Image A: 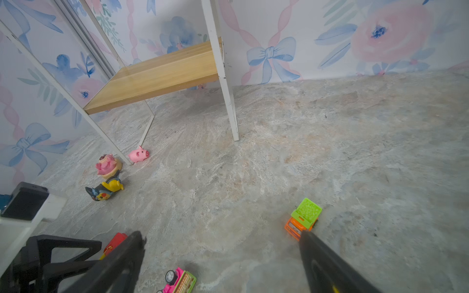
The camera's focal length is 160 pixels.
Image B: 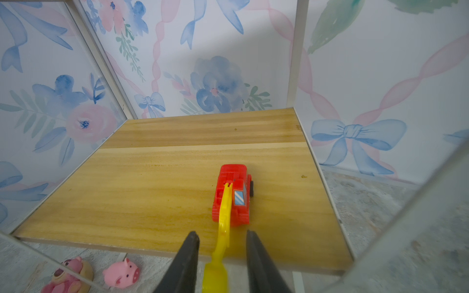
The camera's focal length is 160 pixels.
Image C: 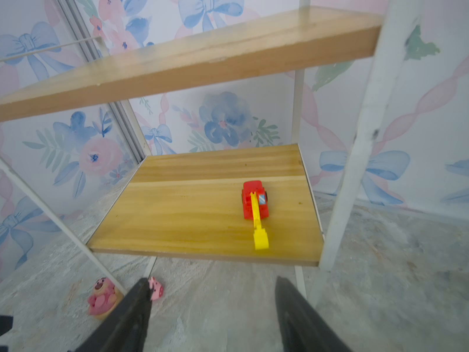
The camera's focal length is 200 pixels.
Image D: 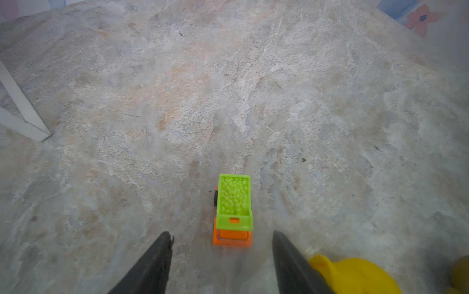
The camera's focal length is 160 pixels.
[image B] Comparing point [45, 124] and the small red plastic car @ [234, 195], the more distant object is point [45, 124].
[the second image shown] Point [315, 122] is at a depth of 346 mm.
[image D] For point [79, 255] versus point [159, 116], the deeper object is point [159, 116].
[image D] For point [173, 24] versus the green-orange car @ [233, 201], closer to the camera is the green-orange car @ [233, 201].
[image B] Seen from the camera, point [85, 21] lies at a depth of 467 mm.
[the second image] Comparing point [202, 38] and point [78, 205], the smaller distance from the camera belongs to point [78, 205].
